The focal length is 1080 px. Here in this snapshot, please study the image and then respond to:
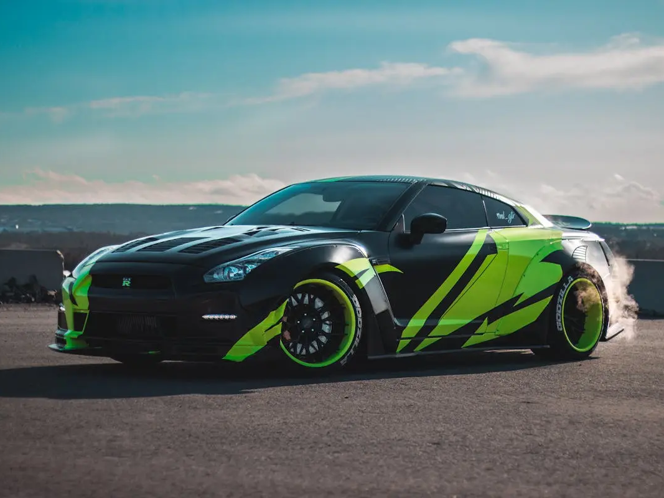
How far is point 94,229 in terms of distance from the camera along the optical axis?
5416 cm

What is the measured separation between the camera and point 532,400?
6.36 m

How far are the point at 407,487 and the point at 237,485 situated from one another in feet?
2.08

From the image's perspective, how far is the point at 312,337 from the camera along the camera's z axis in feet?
23.3

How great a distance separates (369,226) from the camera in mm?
7814

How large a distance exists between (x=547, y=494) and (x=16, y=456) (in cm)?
215

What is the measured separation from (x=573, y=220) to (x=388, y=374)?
3.22 m

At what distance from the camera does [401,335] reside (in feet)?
24.8

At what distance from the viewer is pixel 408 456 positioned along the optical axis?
4603mm

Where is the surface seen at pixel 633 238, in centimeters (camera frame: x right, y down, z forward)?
(1879, -64, 6747)

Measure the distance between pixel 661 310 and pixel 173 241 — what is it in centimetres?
986

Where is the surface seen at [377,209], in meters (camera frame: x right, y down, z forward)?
(0.34, -0.29, 8.00)

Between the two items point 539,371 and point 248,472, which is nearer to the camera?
point 248,472

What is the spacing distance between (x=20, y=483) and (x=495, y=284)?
16.2 ft

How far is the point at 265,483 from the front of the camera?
160 inches

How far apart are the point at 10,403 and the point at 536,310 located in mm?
4374

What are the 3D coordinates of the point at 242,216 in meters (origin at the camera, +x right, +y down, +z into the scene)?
(-0.72, -0.26, 8.67)

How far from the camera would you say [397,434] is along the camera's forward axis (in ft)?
16.8

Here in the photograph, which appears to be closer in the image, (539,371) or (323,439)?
(323,439)

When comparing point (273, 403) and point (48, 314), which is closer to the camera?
point (273, 403)

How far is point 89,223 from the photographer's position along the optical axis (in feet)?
192

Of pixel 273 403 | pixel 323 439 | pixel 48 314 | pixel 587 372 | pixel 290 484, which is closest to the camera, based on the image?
pixel 290 484

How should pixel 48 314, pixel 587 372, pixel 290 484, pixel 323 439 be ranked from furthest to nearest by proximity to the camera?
pixel 48 314 → pixel 587 372 → pixel 323 439 → pixel 290 484
